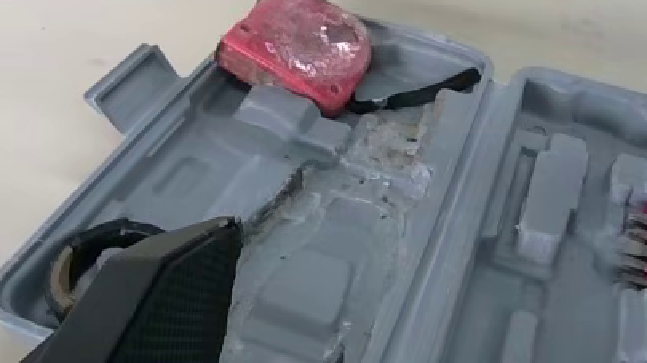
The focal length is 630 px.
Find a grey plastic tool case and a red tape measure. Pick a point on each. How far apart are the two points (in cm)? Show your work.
Grey plastic tool case: at (535, 216), depth ≈ 22.8 cm
Red tape measure: at (294, 48), depth ≈ 27.7 cm
Offset in the image plane ≈ 12.0 cm
Depth offset = 27.7 - 22.8 = 4.9 cm
Distance = √(offset in the image plane² + depth offset²) = √(12.0² + 4.9²) = 13.0 cm
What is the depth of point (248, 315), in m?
0.20
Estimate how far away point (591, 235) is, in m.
0.24
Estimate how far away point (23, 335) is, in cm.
17.5
